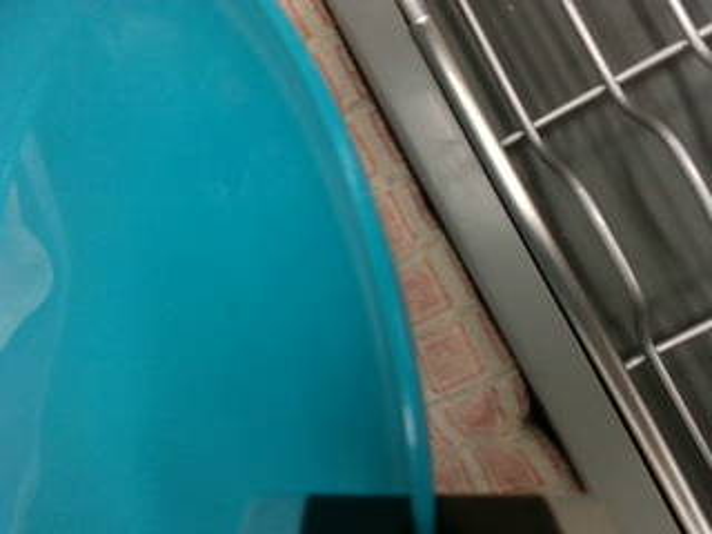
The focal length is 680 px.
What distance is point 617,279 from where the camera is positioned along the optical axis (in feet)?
0.844

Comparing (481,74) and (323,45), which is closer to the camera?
(323,45)

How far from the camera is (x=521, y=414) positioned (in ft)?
0.661

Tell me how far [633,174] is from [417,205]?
10.5cm

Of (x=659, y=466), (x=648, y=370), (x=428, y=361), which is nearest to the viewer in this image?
(x=659, y=466)

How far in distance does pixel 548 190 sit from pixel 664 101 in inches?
2.06

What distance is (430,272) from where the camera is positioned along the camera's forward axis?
200 mm

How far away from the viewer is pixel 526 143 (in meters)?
0.257

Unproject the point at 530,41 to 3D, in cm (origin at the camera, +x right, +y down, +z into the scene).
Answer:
(6.1, -8.4, 25.7)

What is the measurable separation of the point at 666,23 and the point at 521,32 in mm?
51

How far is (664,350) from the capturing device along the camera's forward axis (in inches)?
9.99

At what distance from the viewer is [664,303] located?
10.17 inches

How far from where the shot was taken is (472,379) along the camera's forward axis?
201 millimetres

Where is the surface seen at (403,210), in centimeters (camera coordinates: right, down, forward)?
(1.1, -1.6, 19.9)

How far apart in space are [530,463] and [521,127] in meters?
0.116

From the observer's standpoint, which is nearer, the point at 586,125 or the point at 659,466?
the point at 659,466

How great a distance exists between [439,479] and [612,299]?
0.099 m

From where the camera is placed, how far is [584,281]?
10.29 inches

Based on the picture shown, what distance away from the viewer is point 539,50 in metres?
0.256

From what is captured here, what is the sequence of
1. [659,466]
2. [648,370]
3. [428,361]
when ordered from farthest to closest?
[648,370], [428,361], [659,466]

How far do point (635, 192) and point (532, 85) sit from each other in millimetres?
56

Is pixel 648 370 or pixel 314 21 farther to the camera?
pixel 648 370

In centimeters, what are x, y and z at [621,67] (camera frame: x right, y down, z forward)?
(9.4, -7.3, 25.3)
